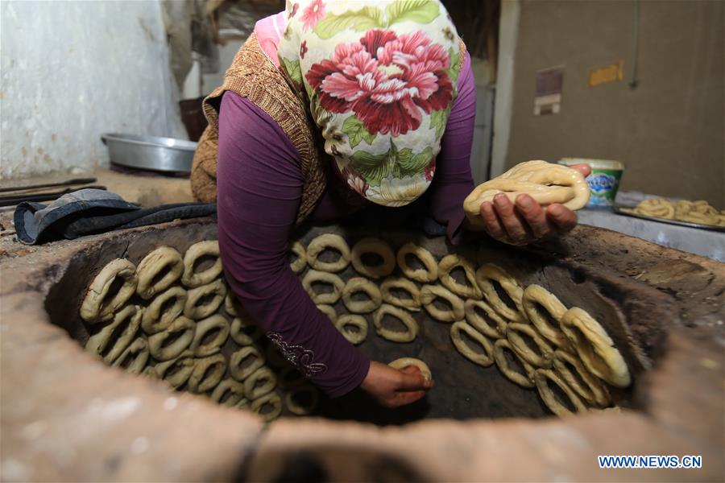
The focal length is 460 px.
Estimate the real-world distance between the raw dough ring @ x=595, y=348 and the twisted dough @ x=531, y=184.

about 224 millimetres

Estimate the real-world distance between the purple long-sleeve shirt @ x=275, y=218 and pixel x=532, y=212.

about 346 millimetres

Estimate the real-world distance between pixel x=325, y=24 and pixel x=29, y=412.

about 455 millimetres

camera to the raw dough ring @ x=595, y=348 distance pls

about 582 millimetres

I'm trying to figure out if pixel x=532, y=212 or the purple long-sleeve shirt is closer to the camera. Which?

pixel x=532, y=212

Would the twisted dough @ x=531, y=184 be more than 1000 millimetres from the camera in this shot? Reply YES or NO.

NO

